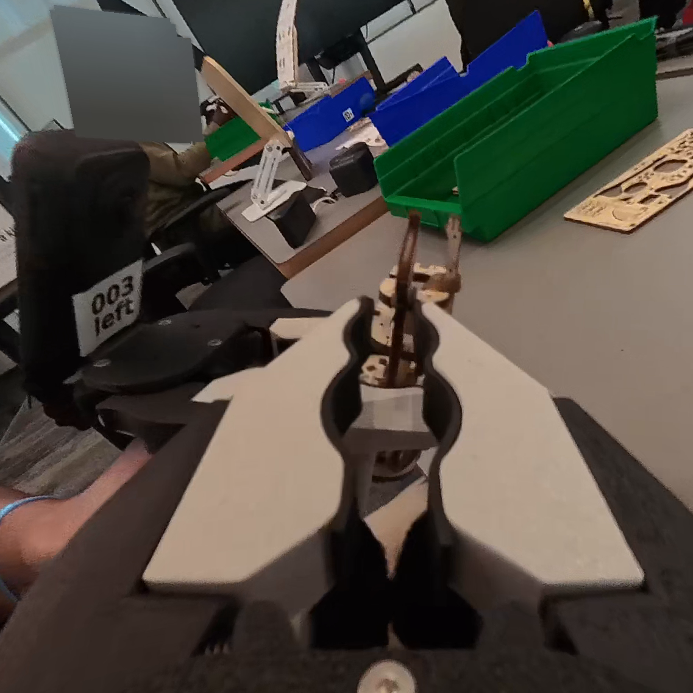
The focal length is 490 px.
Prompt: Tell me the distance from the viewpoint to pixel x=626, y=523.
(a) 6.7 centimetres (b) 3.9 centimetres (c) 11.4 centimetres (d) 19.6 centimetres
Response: a

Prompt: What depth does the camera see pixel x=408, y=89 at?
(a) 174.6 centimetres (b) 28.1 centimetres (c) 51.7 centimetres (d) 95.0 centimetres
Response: d

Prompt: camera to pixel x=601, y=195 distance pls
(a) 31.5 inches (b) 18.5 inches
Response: b

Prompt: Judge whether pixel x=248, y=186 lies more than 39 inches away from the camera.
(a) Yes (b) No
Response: a

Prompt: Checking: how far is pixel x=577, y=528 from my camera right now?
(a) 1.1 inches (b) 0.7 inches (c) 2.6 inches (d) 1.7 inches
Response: c

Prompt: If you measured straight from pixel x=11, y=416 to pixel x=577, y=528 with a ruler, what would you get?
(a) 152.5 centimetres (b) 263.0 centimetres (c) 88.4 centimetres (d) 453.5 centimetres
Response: d

